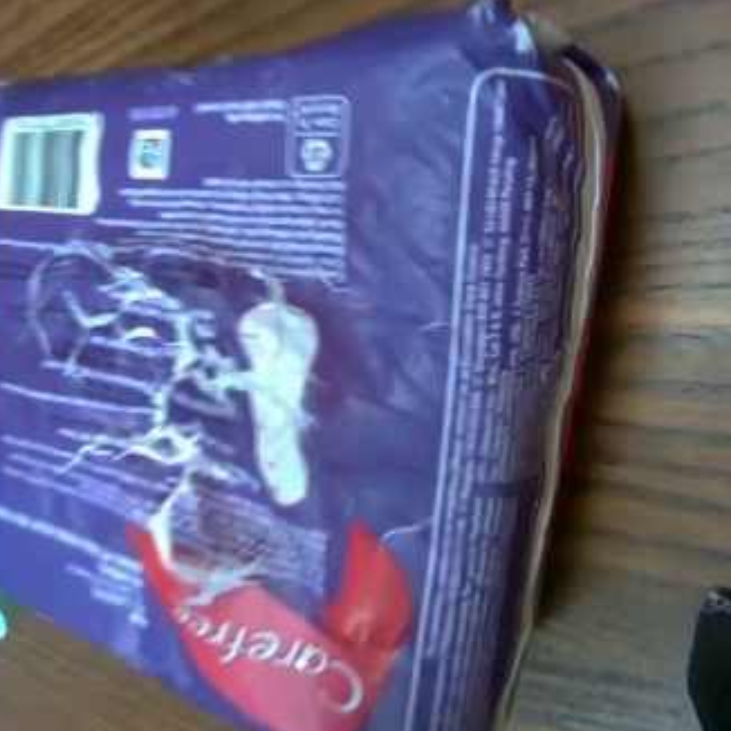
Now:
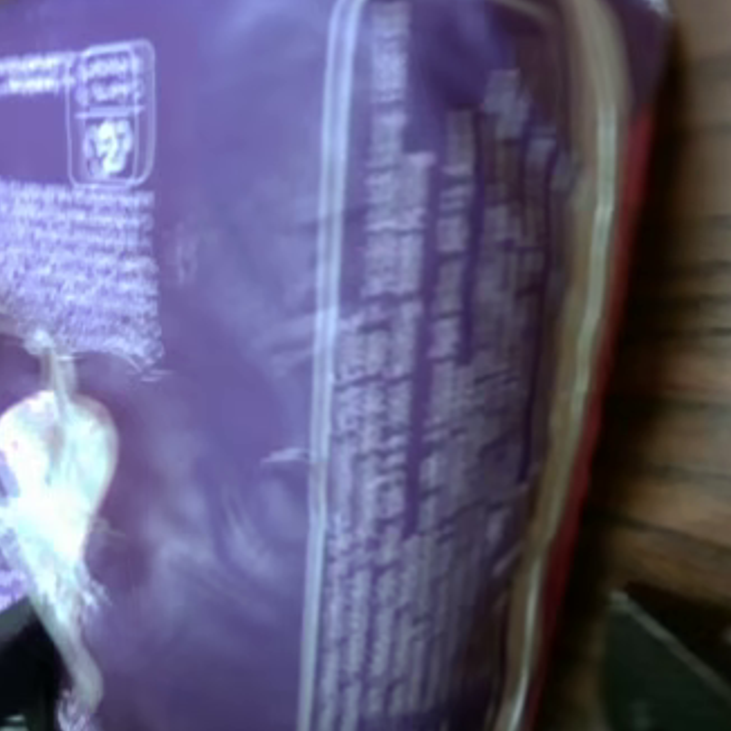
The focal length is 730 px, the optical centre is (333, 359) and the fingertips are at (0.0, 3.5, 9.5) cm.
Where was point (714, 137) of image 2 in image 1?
[651, 166]
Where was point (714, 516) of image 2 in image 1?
[655, 408]
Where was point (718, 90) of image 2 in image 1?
[652, 138]
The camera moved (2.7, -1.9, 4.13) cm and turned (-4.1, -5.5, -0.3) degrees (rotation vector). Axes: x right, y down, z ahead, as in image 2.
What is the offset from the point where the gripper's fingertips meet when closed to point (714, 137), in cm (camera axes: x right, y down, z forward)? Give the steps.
Same point in image 1: (651, 166)
Lens distortion: small
With the camera's turn undone = (651, 166) rotated by (4.1, 5.5, 0.3) degrees = (748, 100)
Parallax in y = 100 - 137 = -37 px
Pixels from centre = 100 - 359 = -259 px
Depth = (focal length * move down - pixels from centre * move ahead) / parallax = (730 * (-1.9) - (-259) * 4.13) / (-37) = (-1387 - (-1069.67)) / (-37) = -317.33 / (-37) = 8.6 cm
Right of the camera = (x - centre x) * depth / focal length = (714 - 333) * 8.6 / 730 = 4.5 cm
Down from the camera = (y - centre y) * depth / focal length = (137 - 359) * 8.6 / 730 = -2.6 cm
From the fingertips = (right, down, depth) - fingertips = (4.5, -2.6, 8.6) - (0.0, 3.5, 9.5) = (4.5, -6.1, -0.9) cm
If I closed now, would that point be between the fingertips? no
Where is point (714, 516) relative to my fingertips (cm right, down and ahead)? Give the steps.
Same point in image 1: (655, 408)
Lens distortion: small
With the camera's turn undone = (655, 408) rotated by (4.1, 5.5, 0.3) degrees = (742, 359)
Parallax in y = 359 - 516 = -157 px
Pixels from centre = 359 - 359 = 0 px
Depth = (focal length * move down - pixels from centre * move ahead) / parallax = (730 * (-1.9) - 0 * 4.13) / (-157) = (-1387 - 0) / (-157) = -1387 / (-157) = 8.8 cm
Right of the camera = (x - centre x) * depth / focal length = (714 - 333) * 8.8 / 730 = 4.6 cm
Down from the camera = (y - centre y) * depth / focal length = (516 - 359) * 8.8 / 730 = 1.9 cm
From the fingertips = (right, down, depth) - fingertips = (4.6, 1.9, 8.8) - (0.0, 3.5, 9.5) = (4.6, -1.6, -0.7) cm
If I closed now, would that point be between the fingertips? maybe
